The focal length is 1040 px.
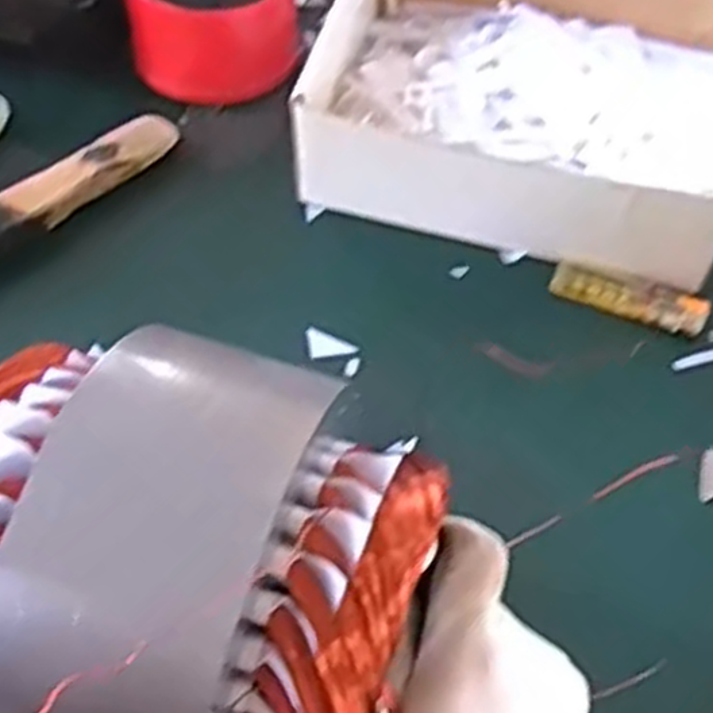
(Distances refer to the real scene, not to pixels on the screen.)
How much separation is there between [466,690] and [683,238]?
0.301 metres

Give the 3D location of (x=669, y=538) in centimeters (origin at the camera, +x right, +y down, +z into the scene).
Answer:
(15.3, 8.9, 49.5)

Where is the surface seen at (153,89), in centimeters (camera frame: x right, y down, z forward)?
(-12.5, -16.5, 65.6)

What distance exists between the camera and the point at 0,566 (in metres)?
0.296

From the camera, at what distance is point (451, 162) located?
1.868ft

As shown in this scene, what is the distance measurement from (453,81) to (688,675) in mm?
353

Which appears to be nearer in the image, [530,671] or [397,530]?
[397,530]

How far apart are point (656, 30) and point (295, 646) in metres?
0.494

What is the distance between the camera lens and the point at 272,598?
0.998 feet

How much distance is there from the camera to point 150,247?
24.13 inches

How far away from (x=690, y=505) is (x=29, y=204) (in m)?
0.387

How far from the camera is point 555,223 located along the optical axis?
0.567m

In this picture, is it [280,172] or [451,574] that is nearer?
[451,574]

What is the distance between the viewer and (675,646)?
0.464m

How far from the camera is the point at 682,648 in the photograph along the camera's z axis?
0.463 meters

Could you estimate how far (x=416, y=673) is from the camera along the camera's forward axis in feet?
1.165

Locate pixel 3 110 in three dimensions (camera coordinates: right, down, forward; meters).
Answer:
(-0.206, -0.144, 0.625)

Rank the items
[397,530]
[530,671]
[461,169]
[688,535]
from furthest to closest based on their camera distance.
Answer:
1. [461,169]
2. [688,535]
3. [530,671]
4. [397,530]

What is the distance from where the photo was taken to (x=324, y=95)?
0.590 metres

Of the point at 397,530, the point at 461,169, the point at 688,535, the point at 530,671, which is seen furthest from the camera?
the point at 461,169

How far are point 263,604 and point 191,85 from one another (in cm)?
43.0

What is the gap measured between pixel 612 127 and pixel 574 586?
10.63 inches

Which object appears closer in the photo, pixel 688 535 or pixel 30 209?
pixel 688 535
